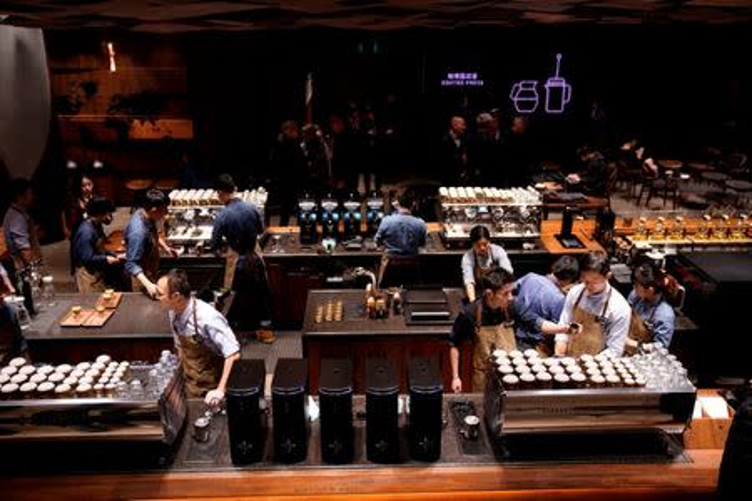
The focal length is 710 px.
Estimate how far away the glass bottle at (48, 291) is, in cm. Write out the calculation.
Endpoints: (47, 275), (51, 304)
Actual size ≈ 25.1 cm
Apparent size = sqrt((51 - 47)^2 + (304 - 275)^2) = 29 px
Depth = focal length * actual size / apparent size = 710 * 25.1 / 29 = 614.5 cm
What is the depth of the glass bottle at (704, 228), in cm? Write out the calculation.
Endpoints: (709, 214), (700, 239)
Actual size ≈ 30.2 cm
Apparent size = sqrt((709 - 700)^2 + (239 - 214)^2) = 27 px
Depth = focal length * actual size / apparent size = 710 * 30.2 / 27 = 794.1 cm
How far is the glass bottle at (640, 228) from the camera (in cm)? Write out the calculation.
Endpoints: (640, 216), (640, 240)
Actual size ≈ 26.4 cm
Apparent size = 240 - 216 = 24 px
Depth = focal length * actual size / apparent size = 710 * 26.4 / 24 = 781.0 cm
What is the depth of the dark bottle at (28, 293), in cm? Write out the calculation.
Endpoints: (23, 270), (30, 317)
Actual size ≈ 39.2 cm
Apparent size = sqrt((30 - 23)^2 + (317 - 270)^2) = 48 px
Depth = focal length * actual size / apparent size = 710 * 39.2 / 48 = 579.8 cm
